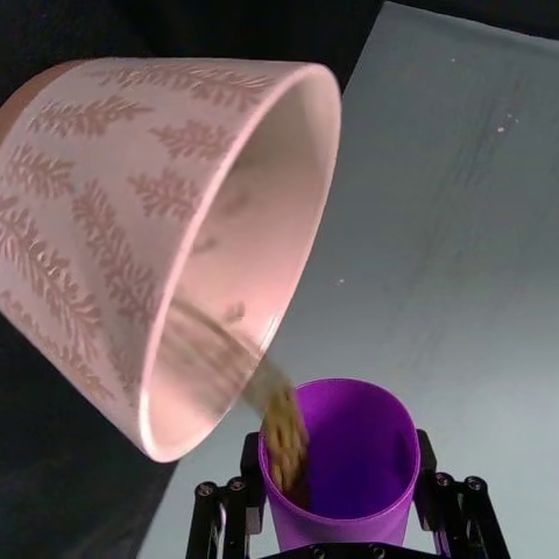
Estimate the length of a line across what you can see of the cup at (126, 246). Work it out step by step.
True size ≈ 9.8 cm
Edge pixels: (79, 390), (189, 60)
Size in pixels = √((189 − 79)² + (390 − 60)²) = 348 px
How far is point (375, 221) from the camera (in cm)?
72.7
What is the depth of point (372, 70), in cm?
76.0
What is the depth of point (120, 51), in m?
0.16
